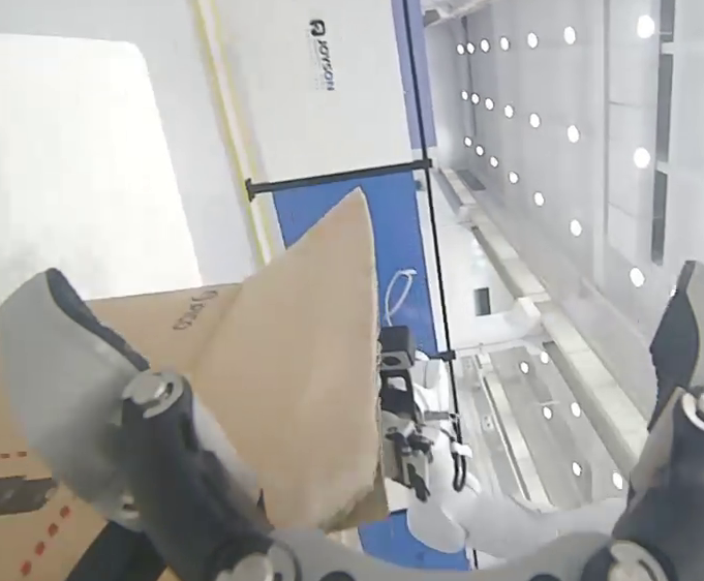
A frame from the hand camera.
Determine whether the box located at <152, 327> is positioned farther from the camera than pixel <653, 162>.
No
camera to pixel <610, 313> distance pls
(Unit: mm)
6282 mm.
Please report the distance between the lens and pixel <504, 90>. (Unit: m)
Estimated at 6.965 m.
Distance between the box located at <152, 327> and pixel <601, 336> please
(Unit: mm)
That's roughly 7088 mm.
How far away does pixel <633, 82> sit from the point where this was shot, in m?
Looks like 5.265 m.
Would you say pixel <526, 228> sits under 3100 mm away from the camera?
No
